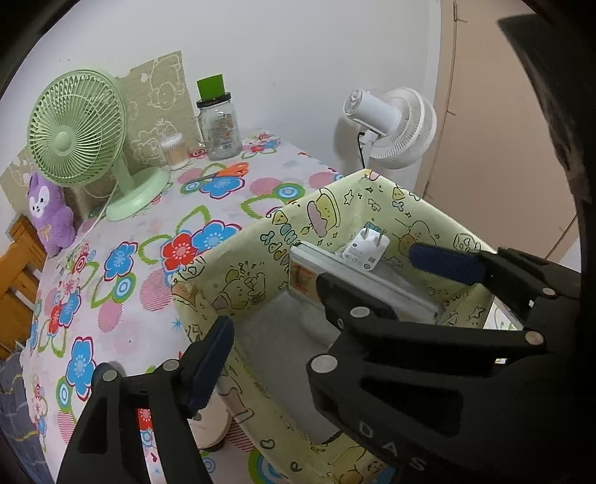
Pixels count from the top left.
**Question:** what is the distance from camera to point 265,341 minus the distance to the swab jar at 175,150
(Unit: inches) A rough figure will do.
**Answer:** -8

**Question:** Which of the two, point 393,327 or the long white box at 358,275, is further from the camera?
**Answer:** long white box at 358,275

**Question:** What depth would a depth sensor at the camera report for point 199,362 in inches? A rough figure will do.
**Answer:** 3

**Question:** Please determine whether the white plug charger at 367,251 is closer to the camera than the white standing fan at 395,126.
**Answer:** yes

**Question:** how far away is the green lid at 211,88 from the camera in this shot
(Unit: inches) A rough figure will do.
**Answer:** 13

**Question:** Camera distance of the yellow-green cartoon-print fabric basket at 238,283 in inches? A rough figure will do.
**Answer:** 7

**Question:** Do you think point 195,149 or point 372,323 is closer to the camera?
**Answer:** point 372,323

